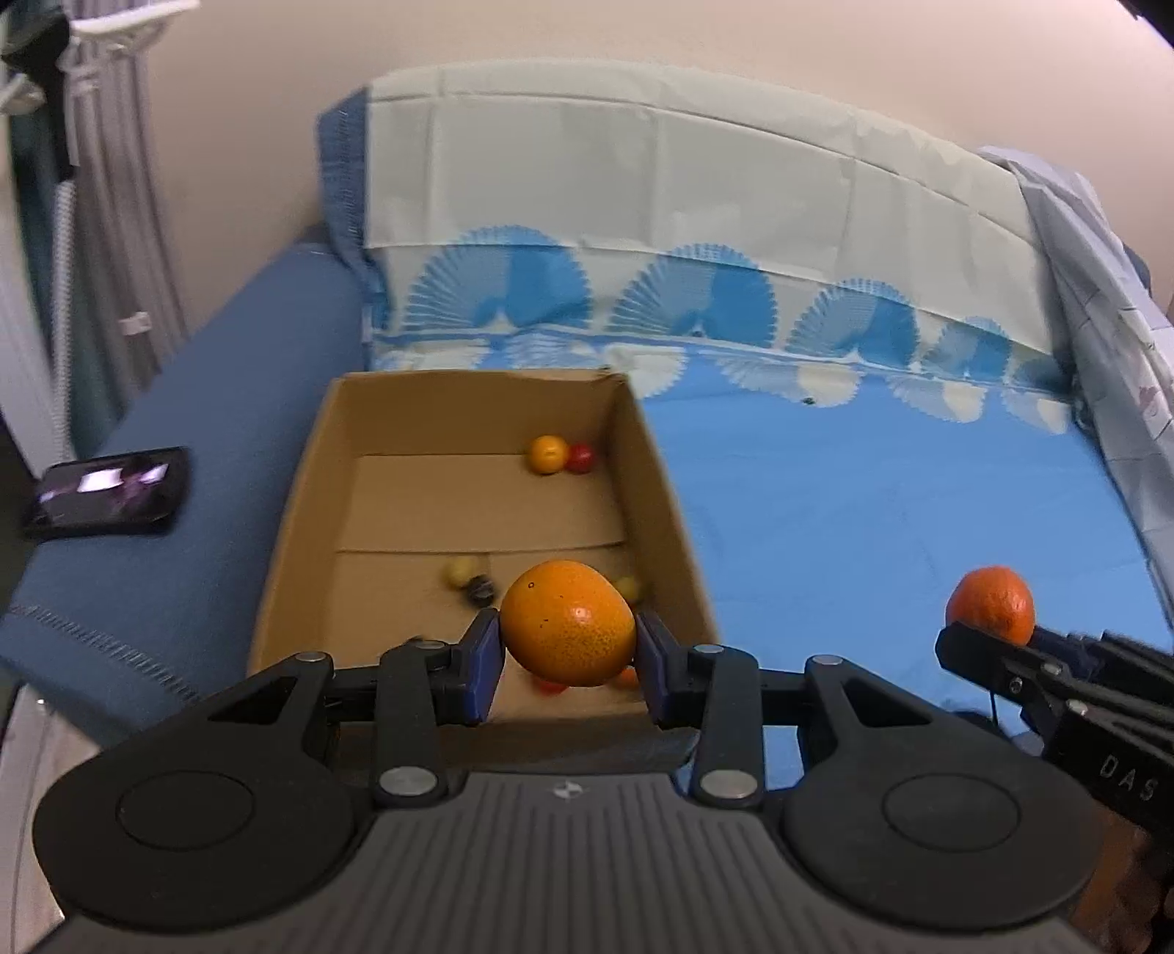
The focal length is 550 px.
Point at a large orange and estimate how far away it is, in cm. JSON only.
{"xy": [569, 627], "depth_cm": 13.2}
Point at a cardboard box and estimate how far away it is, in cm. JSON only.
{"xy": [413, 475], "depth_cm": 54.2}
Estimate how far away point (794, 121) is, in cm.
62.9
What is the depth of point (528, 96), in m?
0.598
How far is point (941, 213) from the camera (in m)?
0.700
